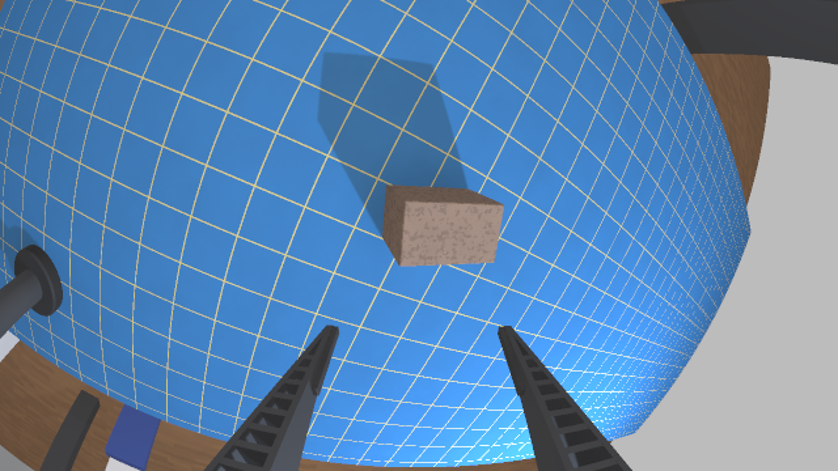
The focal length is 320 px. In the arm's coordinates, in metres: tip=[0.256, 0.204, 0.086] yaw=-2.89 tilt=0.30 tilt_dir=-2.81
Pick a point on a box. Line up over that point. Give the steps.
Box: at (440, 225)
Going straight down, the gripper lands at: (364, 223)
Gap right in the picture ≈ 0.050 m
Gap up in the picture ≈ 0.015 m
Picture right, in the arm's axes = (cos(yaw), sin(yaw)) = (cos(-2.89), sin(-2.89)) = (-0.969, -0.249)
Picture up, in the arm's axes = (-sin(yaw), cos(yaw)) = (0.249, -0.969)
Move = gap right × picture right + gap up × picture up = 0.050 × (-0.969, -0.249) + 0.015 × (0.249, -0.969) = (-0.045, -0.027) m
Goal = tip + move = (0.256, 0.204) + (-0.045, -0.027) = (0.211, 0.177) m
Length of the move = √((-0.045)² + (-0.027)²) = 0.052 m
Lined up before moving (within 0.02 m)? 0.052 ≥ 0.02, so no
